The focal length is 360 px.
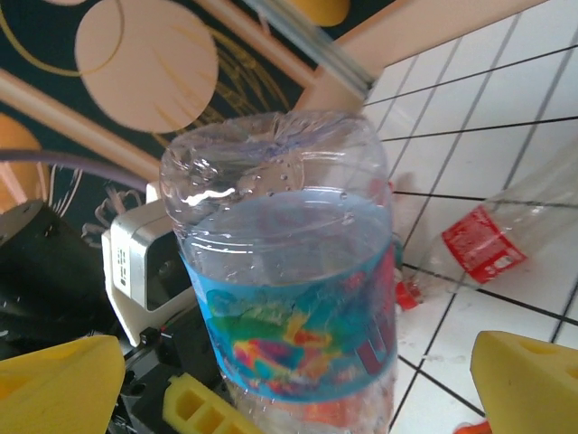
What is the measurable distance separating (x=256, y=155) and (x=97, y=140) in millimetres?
657

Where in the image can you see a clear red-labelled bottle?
(479, 240)

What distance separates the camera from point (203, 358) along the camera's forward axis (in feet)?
0.61

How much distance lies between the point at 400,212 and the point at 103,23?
2.009ft

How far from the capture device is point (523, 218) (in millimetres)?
351

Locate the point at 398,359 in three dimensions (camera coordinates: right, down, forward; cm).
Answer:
(12.1, 15.2, 39.1)

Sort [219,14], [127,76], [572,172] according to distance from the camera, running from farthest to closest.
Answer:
[219,14]
[127,76]
[572,172]

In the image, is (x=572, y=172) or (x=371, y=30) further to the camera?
(x=371, y=30)

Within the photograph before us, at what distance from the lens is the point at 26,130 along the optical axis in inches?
23.89

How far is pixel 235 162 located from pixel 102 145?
2.146ft

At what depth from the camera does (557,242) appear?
0.32m

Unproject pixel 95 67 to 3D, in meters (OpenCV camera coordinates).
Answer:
(-0.349, -0.277, 0.638)

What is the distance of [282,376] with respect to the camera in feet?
0.37

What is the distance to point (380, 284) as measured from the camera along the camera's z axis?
0.363 feet

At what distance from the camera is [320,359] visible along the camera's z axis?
0.360ft

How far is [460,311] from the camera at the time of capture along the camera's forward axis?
0.36m

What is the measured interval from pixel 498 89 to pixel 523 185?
0.557 feet

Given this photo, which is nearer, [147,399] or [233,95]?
[147,399]
